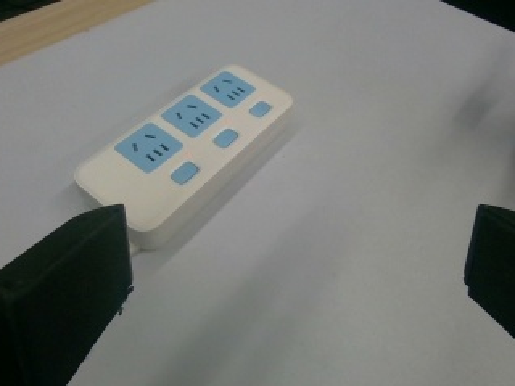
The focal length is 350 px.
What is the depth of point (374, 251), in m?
0.25
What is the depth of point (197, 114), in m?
0.26
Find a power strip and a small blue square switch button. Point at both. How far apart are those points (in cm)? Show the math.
Power strip: at (160, 172), depth: about 23.0 cm
Small blue square switch button: at (185, 172), depth: about 23.3 cm
Offset in the image plane: about 1.6 cm
Depth offset = 23.3 - 23.0 = 0.3 cm
Distance = sqrt(offset in the image plane^2 + depth offset^2) = sqrt(1.6^2 + 0.3^2) = 1.6 cm
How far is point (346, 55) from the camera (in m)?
0.39
